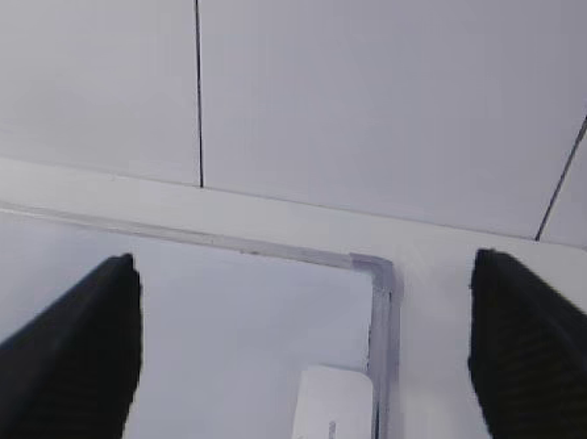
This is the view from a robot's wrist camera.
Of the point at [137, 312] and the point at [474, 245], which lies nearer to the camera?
the point at [137, 312]
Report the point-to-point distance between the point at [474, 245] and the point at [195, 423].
358 mm
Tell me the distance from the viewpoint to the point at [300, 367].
594 mm
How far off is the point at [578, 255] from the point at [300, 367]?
345 mm
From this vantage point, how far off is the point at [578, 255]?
718 mm
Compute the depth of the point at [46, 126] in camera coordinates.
763 mm
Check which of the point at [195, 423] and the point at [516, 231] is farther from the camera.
the point at [516, 231]
